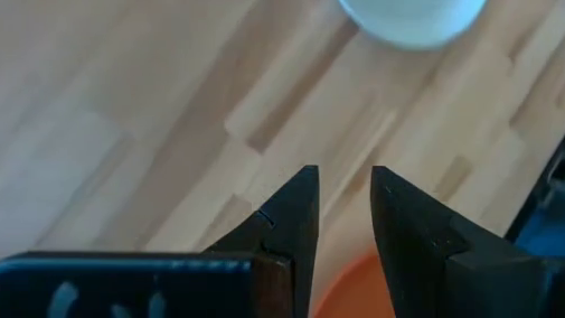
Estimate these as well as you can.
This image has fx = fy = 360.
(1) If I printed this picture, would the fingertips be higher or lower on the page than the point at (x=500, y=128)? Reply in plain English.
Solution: In the picture, the fingertips appear lower than the point at (x=500, y=128).
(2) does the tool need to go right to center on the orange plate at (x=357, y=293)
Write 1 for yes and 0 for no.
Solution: 1
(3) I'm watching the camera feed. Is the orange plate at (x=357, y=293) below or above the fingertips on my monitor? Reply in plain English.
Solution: In the picture, the orange plate at (x=357, y=293) is below the fingertips.
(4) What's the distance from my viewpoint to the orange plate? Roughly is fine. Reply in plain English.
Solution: 37 cm, roughly.
